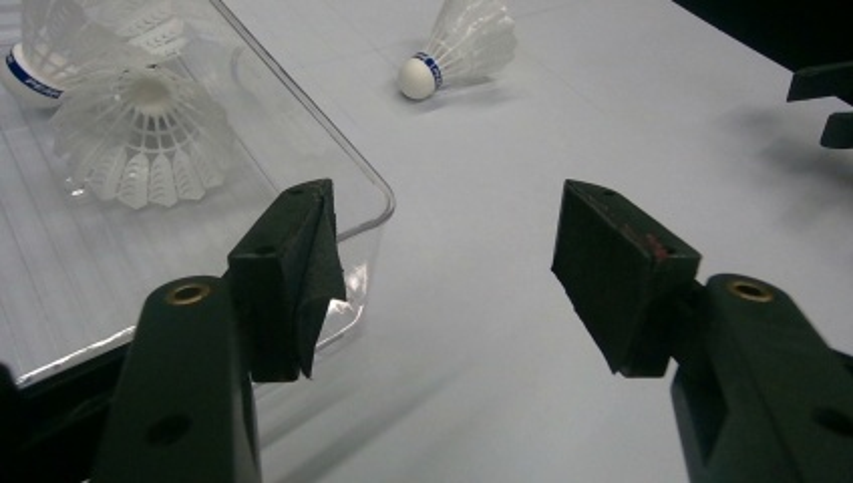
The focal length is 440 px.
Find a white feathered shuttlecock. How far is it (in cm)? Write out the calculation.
Position in the image: (469, 51)
Edge pixels: (408, 58), (513, 22)
Apparent span = sqrt((513 - 408)^2 + (58 - 22)^2) = 111 px
True span ≈ 7.2 cm
Depth = focal length * true span / apparent span = 440 * 7.2 / 111 = 28.5 cm
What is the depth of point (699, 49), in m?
0.44
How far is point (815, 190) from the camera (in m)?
0.33
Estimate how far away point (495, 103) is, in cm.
30.9
